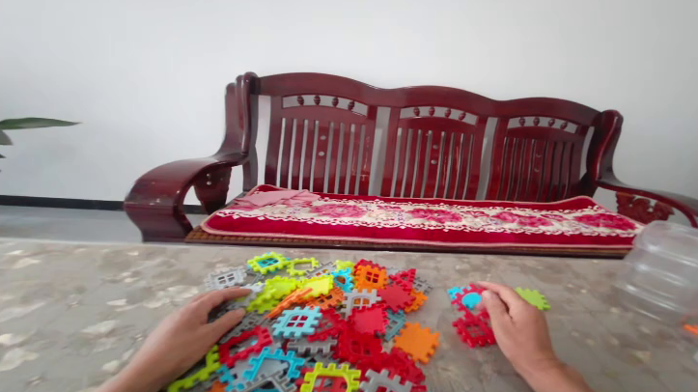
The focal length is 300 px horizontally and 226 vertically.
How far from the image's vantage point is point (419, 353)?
378 millimetres

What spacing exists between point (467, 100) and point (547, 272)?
103.7 centimetres

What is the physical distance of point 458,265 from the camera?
56.5cm

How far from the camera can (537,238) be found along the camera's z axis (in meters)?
0.916

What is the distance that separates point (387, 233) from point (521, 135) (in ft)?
3.028

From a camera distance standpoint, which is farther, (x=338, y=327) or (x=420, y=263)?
(x=420, y=263)

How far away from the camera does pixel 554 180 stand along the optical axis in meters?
1.334

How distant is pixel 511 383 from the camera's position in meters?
0.341

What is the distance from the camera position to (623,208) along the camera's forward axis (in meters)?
1.171

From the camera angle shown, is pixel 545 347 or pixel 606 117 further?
pixel 606 117

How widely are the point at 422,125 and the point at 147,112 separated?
1437 mm

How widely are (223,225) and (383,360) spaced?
731 millimetres

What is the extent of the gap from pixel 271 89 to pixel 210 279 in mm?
1068

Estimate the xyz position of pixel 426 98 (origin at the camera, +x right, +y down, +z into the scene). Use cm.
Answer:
(33.8, -56.3, 124.7)

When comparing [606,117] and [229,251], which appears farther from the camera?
[606,117]

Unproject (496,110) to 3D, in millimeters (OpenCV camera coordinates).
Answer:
(659, -511, 1250)

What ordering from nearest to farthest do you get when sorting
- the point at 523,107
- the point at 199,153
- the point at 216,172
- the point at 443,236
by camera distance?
the point at 443,236 < the point at 216,172 < the point at 523,107 < the point at 199,153

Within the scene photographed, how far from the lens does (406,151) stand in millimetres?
1320

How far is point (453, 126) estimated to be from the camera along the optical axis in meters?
1.277

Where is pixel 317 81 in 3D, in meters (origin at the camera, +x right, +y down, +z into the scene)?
(-0.119, -0.626, 1.245)

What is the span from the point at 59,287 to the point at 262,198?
0.731m

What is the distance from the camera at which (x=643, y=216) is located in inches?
42.13

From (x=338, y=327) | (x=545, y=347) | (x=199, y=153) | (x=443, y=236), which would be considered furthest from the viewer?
(x=199, y=153)
